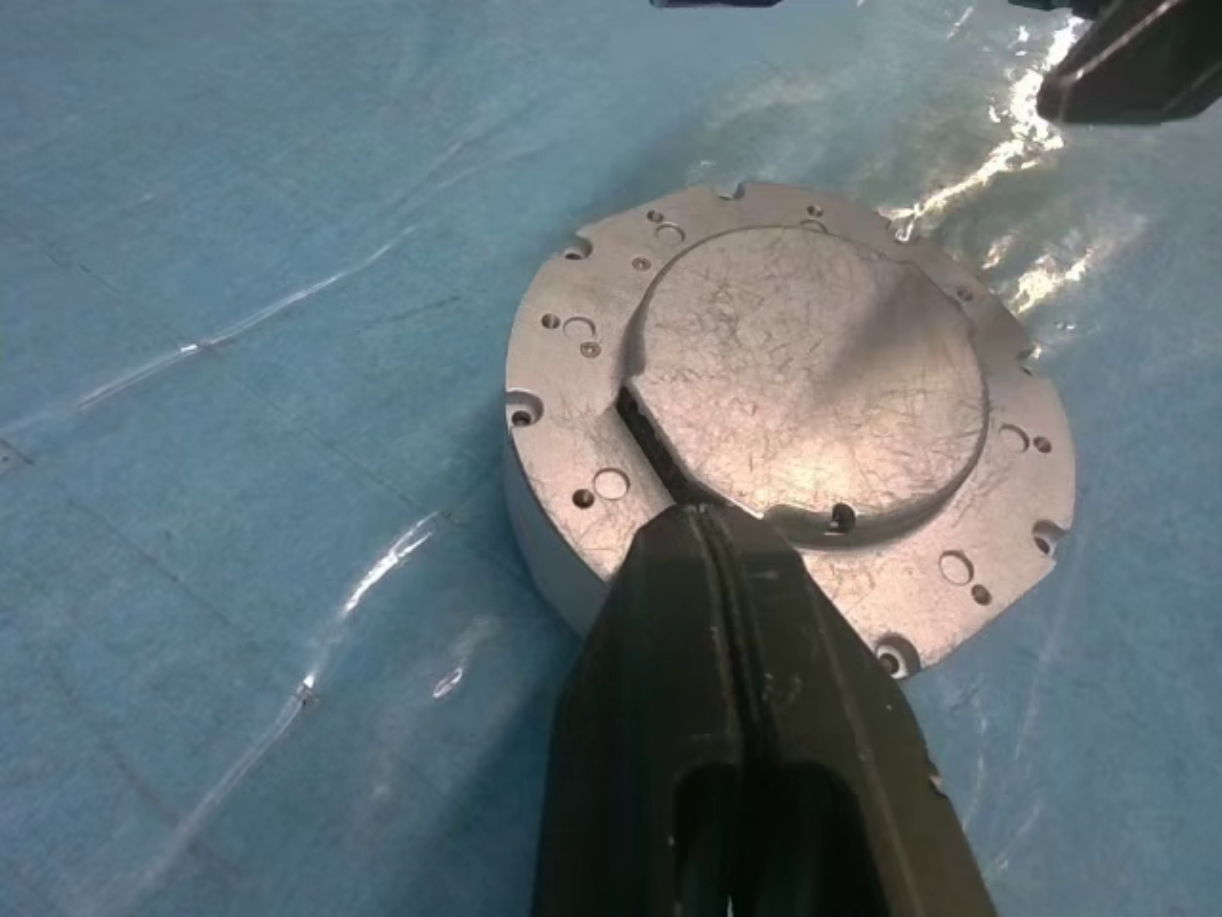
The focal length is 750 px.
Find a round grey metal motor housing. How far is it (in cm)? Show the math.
Location: (749, 348)
Endpoints: (506, 383), (1073, 462)
Size in pixels = √((1073 − 506)² + (462 − 383)²) = 572 px
True size ≈ 9.3 cm
Depth = focal length × true size / size in pixels = 750 × 9.3 / 572 = 12.2 cm
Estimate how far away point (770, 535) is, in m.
0.089
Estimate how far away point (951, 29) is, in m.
0.277
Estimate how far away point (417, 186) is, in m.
0.184
